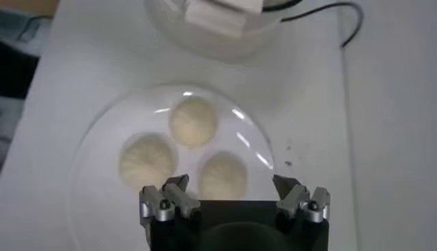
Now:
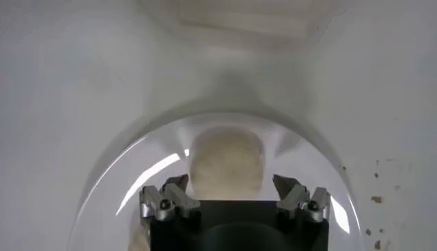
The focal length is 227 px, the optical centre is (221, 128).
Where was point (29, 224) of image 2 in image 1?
[40, 137]
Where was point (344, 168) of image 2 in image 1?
[269, 140]
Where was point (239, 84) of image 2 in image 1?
[207, 76]
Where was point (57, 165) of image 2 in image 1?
[73, 101]
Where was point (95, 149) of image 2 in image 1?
[103, 96]
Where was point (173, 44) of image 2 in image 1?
[169, 45]
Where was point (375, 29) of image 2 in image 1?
[292, 63]
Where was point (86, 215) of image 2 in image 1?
[90, 133]
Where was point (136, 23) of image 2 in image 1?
[148, 28]
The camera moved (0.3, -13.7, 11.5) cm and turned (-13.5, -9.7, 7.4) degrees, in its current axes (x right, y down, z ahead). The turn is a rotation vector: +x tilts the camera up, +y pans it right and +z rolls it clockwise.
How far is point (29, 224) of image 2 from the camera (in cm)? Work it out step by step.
Same point in image 1: (40, 137)
Lens distortion: small
Corrected for the turn = (40, 137) rotated by (13.5, 9.7, -7.4) degrees = (94, 104)
Shift in y = 104 − 224 = -120 px
Pixels from centre = 104 − 128 = -24 px
Depth = (focal length × move down − pixels from centre × move ahead) ÷ shift = (227 × (-13.7) − (-24) × 11.5) ÷ (-120) = (-3109.9 − (-276)) ÷ (-120) = -2833.9 ÷ (-120) = 23.6 cm
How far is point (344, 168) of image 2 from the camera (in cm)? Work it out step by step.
Same point in image 1: (269, 140)
Lens distortion: small
Corrected for the turn = (269, 140) rotated by (13.5, 9.7, -7.4) degrees = (310, 76)
Shift in y = 76 − 168 = -92 px
Pixels from centre = 76 − 128 = -52 px
Depth = (focal length × move down − pixels from centre × move ahead) ÷ shift = (227 × (-13.7) − (-52) × 11.5) ÷ (-92) = (-3109.9 − (-598)) ÷ (-92) = -2511.9 ÷ (-92) = 27.3 cm
